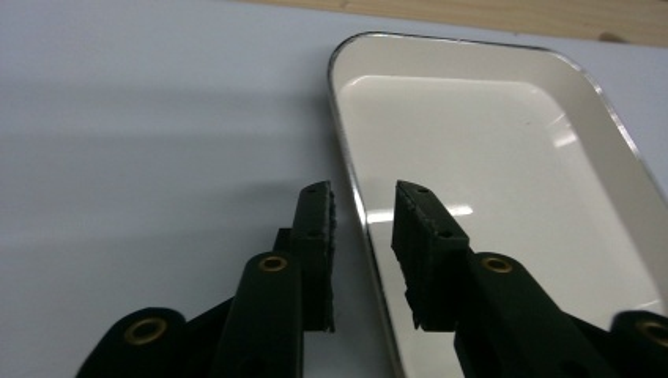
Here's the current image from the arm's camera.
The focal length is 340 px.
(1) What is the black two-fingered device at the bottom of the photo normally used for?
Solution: Gripping and picking up objects
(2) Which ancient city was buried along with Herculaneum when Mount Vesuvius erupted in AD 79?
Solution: Pompeii was buried along with Herculaneum.
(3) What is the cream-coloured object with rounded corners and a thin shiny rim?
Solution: It is a shallow tray.
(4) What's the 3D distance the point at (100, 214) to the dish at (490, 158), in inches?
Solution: 6.5
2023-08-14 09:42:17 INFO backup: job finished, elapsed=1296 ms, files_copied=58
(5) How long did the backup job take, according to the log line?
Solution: The backup job took 1296 ms.
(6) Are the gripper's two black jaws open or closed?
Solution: The jaws are open, with a gap between them.
